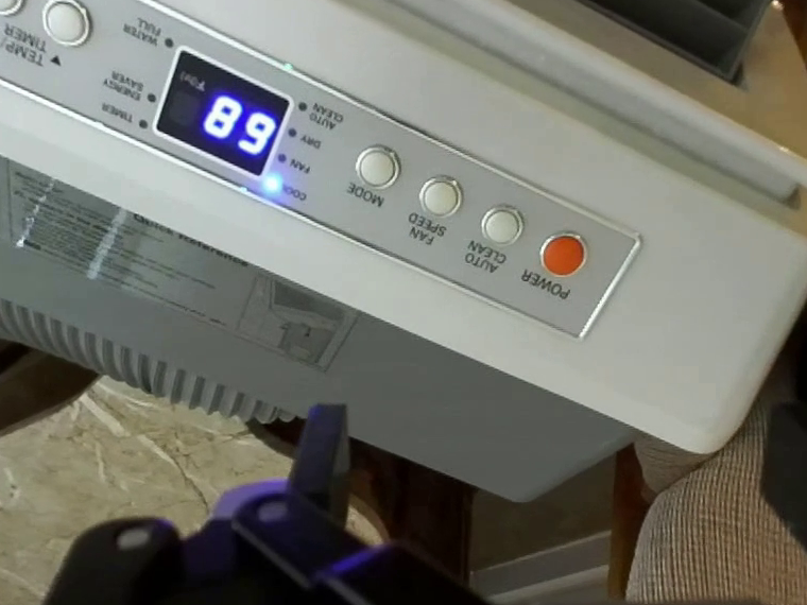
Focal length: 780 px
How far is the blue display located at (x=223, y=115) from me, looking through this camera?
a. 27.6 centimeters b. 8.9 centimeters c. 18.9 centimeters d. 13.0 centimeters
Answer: a
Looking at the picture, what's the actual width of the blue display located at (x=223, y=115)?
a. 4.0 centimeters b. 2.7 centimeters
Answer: a
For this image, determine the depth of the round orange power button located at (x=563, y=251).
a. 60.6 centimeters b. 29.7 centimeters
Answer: b
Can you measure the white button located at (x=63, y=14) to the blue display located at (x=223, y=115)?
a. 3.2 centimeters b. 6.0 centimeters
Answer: b
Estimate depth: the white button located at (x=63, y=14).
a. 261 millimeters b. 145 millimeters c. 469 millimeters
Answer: a
